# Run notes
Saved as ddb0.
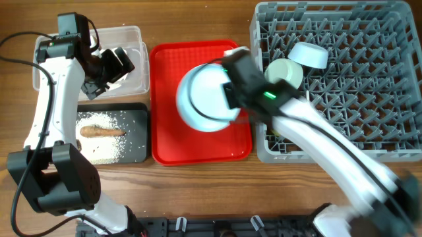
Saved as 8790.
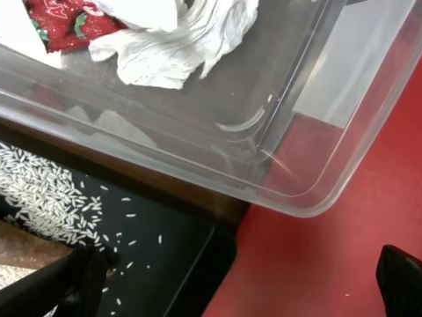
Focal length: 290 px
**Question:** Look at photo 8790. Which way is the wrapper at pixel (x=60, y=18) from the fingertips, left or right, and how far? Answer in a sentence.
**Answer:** Taken left-right from the claw, the wrapper at pixel (x=60, y=18) is located 4.3 in left.

